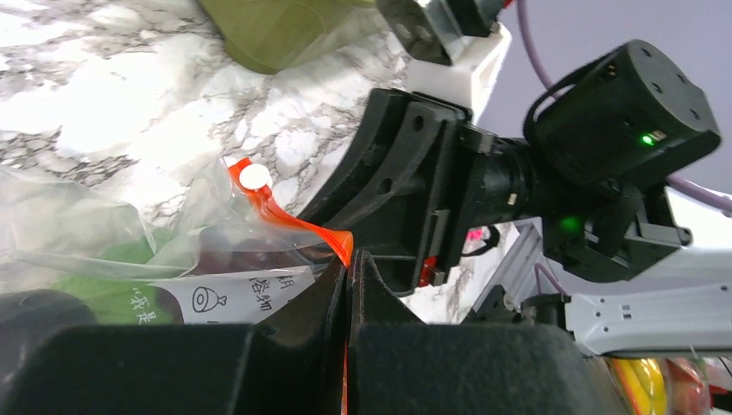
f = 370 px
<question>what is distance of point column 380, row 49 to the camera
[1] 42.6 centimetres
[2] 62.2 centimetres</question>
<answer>[2] 62.2 centimetres</answer>
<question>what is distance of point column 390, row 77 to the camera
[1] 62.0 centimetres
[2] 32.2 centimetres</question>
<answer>[1] 62.0 centimetres</answer>
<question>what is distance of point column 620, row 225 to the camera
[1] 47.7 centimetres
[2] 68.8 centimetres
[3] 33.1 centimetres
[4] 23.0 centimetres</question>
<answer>[4] 23.0 centimetres</answer>
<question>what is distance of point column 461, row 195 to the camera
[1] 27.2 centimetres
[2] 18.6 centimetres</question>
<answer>[2] 18.6 centimetres</answer>
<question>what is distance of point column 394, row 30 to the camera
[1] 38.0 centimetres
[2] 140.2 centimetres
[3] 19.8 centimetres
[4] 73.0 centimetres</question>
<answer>[3] 19.8 centimetres</answer>
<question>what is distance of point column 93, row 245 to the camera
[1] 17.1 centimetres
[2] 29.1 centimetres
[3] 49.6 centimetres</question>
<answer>[2] 29.1 centimetres</answer>
